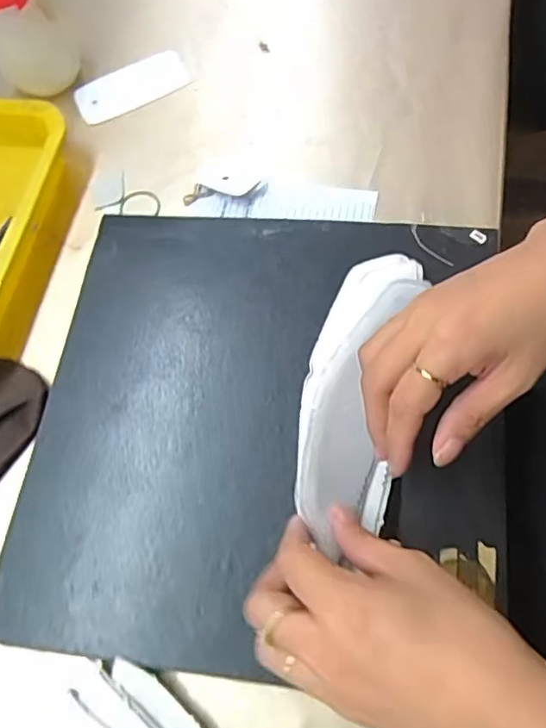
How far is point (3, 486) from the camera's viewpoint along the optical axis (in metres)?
0.413

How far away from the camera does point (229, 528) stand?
0.363 m

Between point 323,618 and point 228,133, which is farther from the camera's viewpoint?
point 228,133

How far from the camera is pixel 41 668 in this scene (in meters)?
0.373

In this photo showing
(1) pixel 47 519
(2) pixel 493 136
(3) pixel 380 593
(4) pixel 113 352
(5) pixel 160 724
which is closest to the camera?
(3) pixel 380 593

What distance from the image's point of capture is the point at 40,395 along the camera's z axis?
42.4 cm

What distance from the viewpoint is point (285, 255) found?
1.397ft

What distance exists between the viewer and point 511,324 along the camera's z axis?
0.268 meters

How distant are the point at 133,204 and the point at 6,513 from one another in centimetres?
25.5

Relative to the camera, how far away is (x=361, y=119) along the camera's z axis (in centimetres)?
49.1

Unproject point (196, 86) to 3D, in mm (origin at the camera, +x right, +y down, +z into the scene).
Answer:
(-69, -254, 517)

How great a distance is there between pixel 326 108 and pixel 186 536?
37.1 centimetres

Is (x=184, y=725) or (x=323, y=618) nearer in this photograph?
(x=323, y=618)

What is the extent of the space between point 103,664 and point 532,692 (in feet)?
0.796

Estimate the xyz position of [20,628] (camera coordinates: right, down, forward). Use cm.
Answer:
(-14.8, 15.5, 36.3)

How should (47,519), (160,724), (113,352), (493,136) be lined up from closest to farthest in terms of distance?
(160,724) → (47,519) → (113,352) → (493,136)

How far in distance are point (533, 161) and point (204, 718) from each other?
3.455 feet

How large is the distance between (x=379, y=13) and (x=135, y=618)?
55.0 cm

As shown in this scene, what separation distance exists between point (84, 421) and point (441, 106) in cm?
38.9

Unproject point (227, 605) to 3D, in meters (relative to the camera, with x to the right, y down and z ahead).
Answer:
(-0.026, 0.141, 0.352)

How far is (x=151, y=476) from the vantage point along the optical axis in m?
0.381

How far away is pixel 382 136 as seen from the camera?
1.586ft

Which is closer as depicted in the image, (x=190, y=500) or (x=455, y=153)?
(x=190, y=500)
